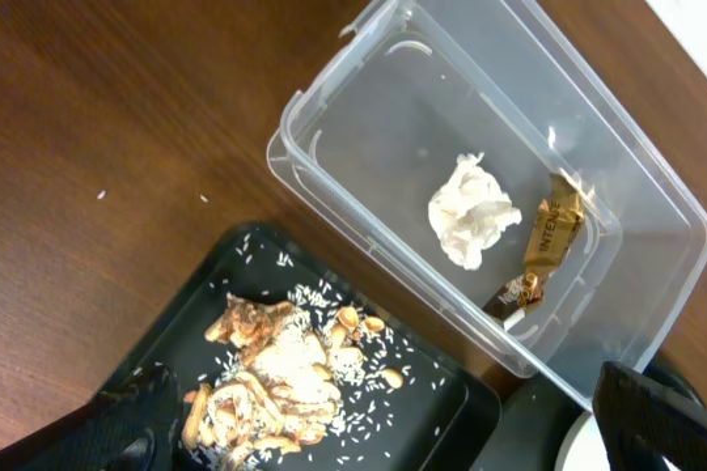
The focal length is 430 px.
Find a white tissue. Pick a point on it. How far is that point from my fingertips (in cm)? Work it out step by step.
Where the fingertips would meet: at (386, 386), depth ≈ 9.5 cm
White tissue: at (473, 213), depth ≈ 34.7 cm
Forward = object depth - fingertip depth = 34.7 - 9.5 = 25.2 cm
Right of the fingertips ≈ 6.8 cm
Down from the fingertips ≈ -5.2 cm
Distance = √(forward² + right² + down²) = √(25.2² + 6.8² + (-5.2)²) = 26.6 cm
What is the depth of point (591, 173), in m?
0.400
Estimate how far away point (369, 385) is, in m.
0.361
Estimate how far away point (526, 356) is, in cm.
30.0
